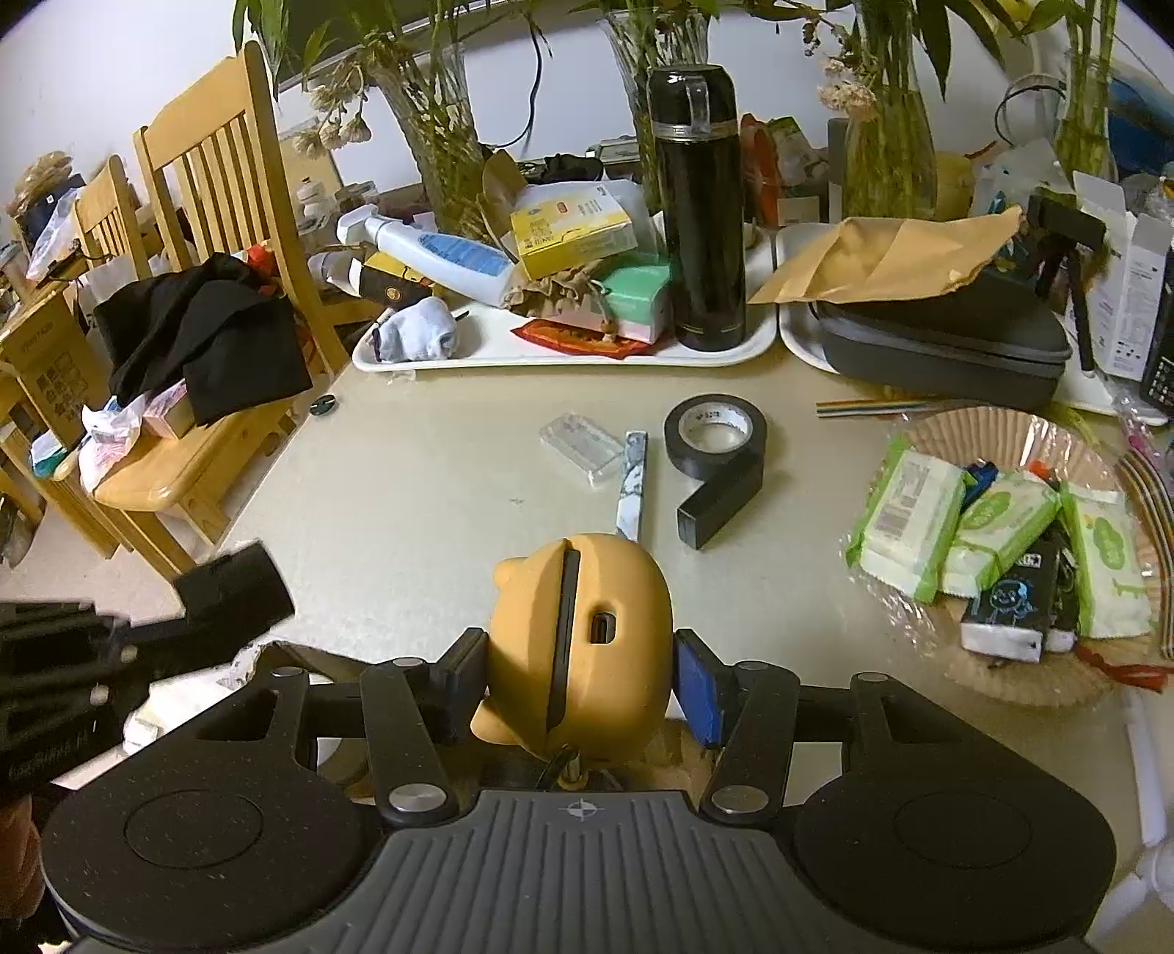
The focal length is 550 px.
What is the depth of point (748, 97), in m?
0.754
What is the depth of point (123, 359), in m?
0.615
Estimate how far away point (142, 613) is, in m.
0.988
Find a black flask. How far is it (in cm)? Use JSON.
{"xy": [698, 206], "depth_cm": 35.1}
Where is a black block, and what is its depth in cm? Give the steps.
Location: (720, 500)
Edge pixels: (679, 538), (761, 456)
Span in the image = √((761 − 679)² + (538 − 456)²) = 116 px
Real span ≈ 7.2 cm
Depth = focal length × real span ÷ span in the image = 550 × 7.2 ÷ 116 = 34.1 cm
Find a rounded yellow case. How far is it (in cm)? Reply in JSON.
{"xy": [580, 632], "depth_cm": 13.1}
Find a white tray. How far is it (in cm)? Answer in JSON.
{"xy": [558, 353], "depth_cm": 47.9}
